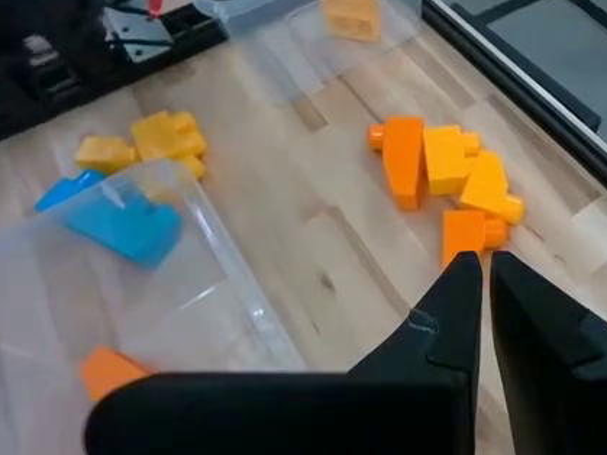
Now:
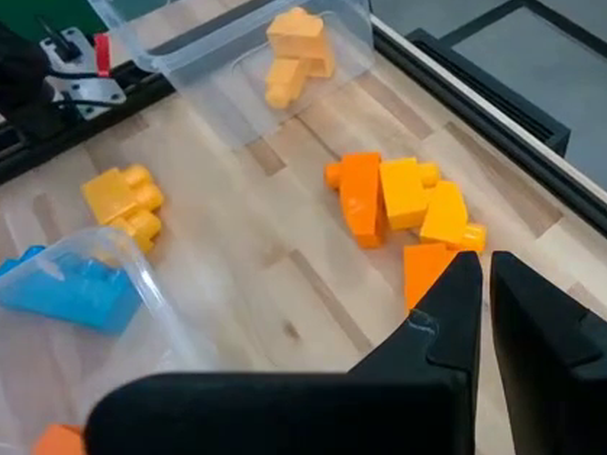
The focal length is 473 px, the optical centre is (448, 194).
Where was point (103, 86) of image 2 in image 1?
[151, 31]
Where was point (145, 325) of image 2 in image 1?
[184, 263]
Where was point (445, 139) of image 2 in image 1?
[487, 111]
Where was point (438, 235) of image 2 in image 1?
[478, 202]
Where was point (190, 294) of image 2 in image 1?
[230, 240]
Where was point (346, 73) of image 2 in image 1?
[392, 38]
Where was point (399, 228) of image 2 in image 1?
[437, 194]
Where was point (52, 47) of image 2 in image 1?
out of view
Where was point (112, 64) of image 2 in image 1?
[164, 9]
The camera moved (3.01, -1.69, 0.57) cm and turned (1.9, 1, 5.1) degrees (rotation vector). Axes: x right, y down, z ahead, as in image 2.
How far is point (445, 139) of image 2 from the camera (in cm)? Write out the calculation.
Same point in image 1: (487, 111)
Lens distortion: small
Corrected for the turn = (487, 111) rotated by (-1.9, -1, -5.1) degrees = (472, 124)
Parallax in x = 472 − 445 = 27 px
Pixels from centre = 472 − 448 = 24 px
Depth = (focal length × move right − pixels from centre × move ahead) ÷ parallax = (473 × 3.01 − 24 × 0.57) ÷ 27 = (1423.73 − 13.68) ÷ 27 = 1410.05 ÷ 27 = 52.2 cm
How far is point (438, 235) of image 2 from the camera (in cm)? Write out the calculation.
Same point in image 1: (478, 202)
Lens distortion: small
Corrected for the turn = (478, 202) rotated by (-1.9, -1, -5.1) degrees = (471, 215)
Parallax in x = 471 − 438 = 33 px
Pixels from centre = 471 − 448 = 23 px
Depth = (focal length × move right − pixels from centre × move ahead) ÷ parallax = (473 × 3.01 − 23 × 0.57) ÷ 33 = (1423.73 − 13.11) ÷ 33 = 1410.62 ÷ 33 = 42.7 cm
